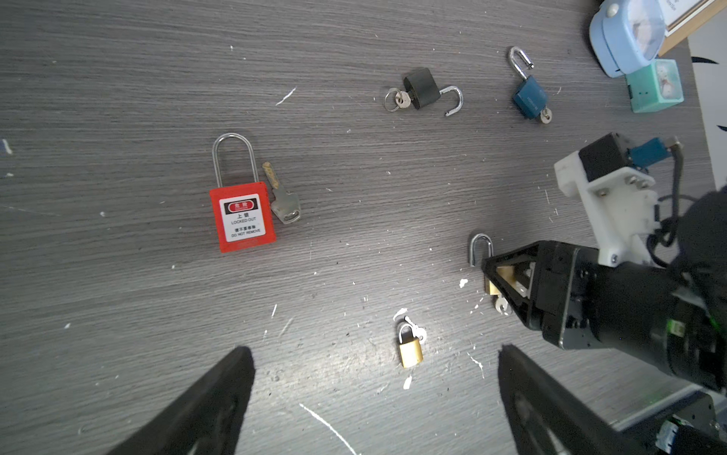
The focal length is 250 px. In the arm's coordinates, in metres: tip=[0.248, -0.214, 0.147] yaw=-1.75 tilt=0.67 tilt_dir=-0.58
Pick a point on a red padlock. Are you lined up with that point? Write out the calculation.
Red padlock: pixel (241, 203)
Where the gripper would land, going straight down: (324, 301)
Gap right in the image ≈ -0.067 m
Gap up in the image ≈ 0.074 m
Image right, in the arm's axes = (cos(yaw), sin(yaw)) = (cos(-1.75), sin(-1.75)) = (-0.178, -0.984)
Image up, in the arm's axes = (-sin(yaw), cos(yaw)) = (0.984, -0.178)
Move = gap right × image right + gap up × image up = -0.067 × (-0.178, -0.984) + 0.074 × (0.984, -0.178) = (0.085, 0.053) m
New position = tip + move = (0.248, -0.214) + (0.085, 0.053) = (0.333, -0.161) m
Distance to move = √(0.085² + 0.053²) = 0.100 m
Lined up (within 0.02 m)? 0.100 ≥ 0.02, so no
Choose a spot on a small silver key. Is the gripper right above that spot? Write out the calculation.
Small silver key: pixel (286, 204)
Where the gripper would land, going straight down: (324, 301)
Gap right in the image ≈ -0.035 m
Gap up in the image ≈ 0.078 m
Image right, in the arm's axes = (cos(yaw), sin(yaw)) = (cos(-1.75), sin(-1.75)) = (-0.178, -0.984)
Image up, in the arm's axes = (-sin(yaw), cos(yaw)) = (0.984, -0.178)
Move = gap right × image right + gap up × image up = -0.035 × (-0.178, -0.984) + 0.078 × (0.984, -0.178) = (0.083, 0.021) m
New position = tip + move = (0.248, -0.214) + (0.083, 0.021) = (0.331, -0.193) m
Distance to move = √(0.083² + 0.021²) = 0.086 m
Lined up (within 0.02 m)? 0.086 ≥ 0.02, so no
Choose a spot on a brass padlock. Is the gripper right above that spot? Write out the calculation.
Brass padlock: pixel (410, 349)
Where the gripper would land, going straight down: (324, 301)
Gap right in the image ≈ 0.078 m
Gap up in the image ≈ -0.043 m
Image right, in the arm's axes = (cos(yaw), sin(yaw)) = (cos(-1.75), sin(-1.75)) = (-0.178, -0.984)
Image up, in the arm's axes = (-sin(yaw), cos(yaw)) = (0.984, -0.178)
Move = gap right × image right + gap up × image up = 0.078 × (-0.178, -0.984) + (-0.043) × (0.984, -0.178) = (-0.056, -0.069) m
New position = tip + move = (0.248, -0.214) + (-0.056, -0.069) = (0.192, -0.283) m
Distance to move = √((-0.056)² + (-0.069)²) = 0.089 m
Lined up (within 0.02 m)? 0.089 ≥ 0.02, so no
